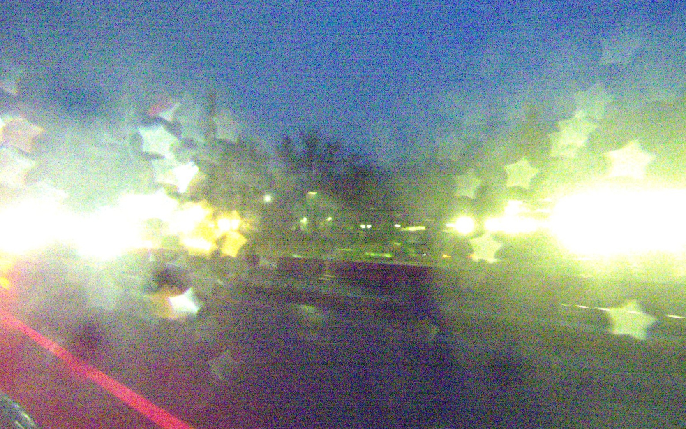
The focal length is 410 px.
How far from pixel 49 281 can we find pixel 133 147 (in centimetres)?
1090

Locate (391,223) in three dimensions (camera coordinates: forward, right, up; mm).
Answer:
(57633, 6931, -1314)

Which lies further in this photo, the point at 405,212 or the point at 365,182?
the point at 365,182

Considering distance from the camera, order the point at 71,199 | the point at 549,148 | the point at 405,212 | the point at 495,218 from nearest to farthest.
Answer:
the point at 549,148 → the point at 495,218 → the point at 405,212 → the point at 71,199

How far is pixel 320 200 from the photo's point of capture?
251 ft

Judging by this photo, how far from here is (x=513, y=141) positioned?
41224 mm

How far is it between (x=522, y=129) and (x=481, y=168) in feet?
21.5

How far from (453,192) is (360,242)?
14432 millimetres

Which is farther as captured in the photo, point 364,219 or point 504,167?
point 364,219

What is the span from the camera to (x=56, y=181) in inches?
2424

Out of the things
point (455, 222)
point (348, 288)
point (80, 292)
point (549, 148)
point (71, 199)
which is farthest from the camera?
point (71, 199)

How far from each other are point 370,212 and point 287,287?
1802 inches

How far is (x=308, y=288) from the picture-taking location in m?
20.2

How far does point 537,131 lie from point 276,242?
32514 millimetres

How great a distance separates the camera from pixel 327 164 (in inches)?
2860

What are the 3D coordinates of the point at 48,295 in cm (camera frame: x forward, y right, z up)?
(922, -653, -175)

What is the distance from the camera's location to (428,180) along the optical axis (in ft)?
168

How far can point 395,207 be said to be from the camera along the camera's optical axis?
5480 centimetres

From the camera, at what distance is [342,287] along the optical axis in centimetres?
2023

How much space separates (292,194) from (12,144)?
64359 millimetres

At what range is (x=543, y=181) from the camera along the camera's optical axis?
3966cm

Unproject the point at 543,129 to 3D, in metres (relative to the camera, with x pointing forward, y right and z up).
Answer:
(39.38, 19.42, 8.01)

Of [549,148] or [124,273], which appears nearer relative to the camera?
[124,273]
